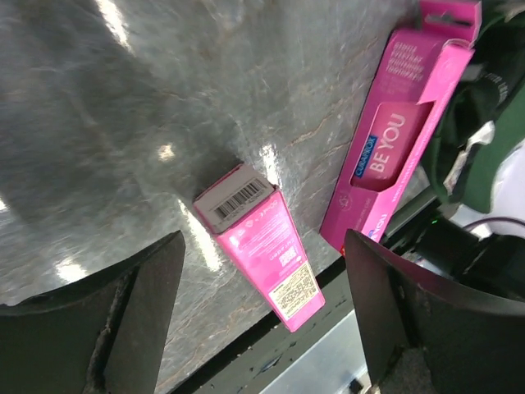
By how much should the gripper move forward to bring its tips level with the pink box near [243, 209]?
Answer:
14 millimetres in the pointing direction.
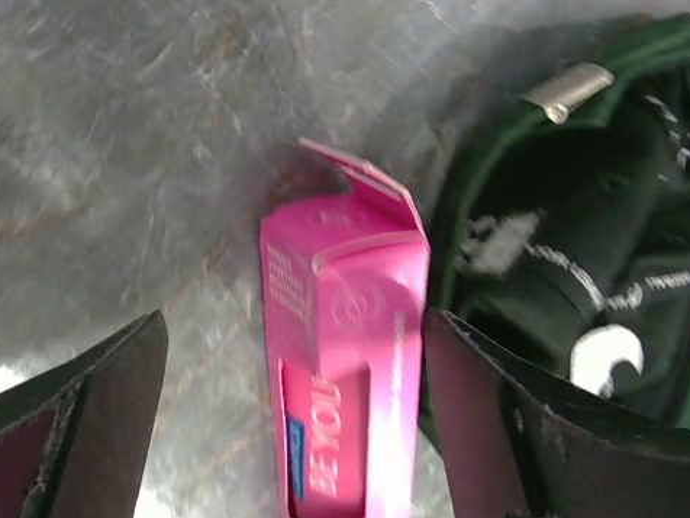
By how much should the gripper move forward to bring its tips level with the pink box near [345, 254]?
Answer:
5 millimetres in the pointing direction.
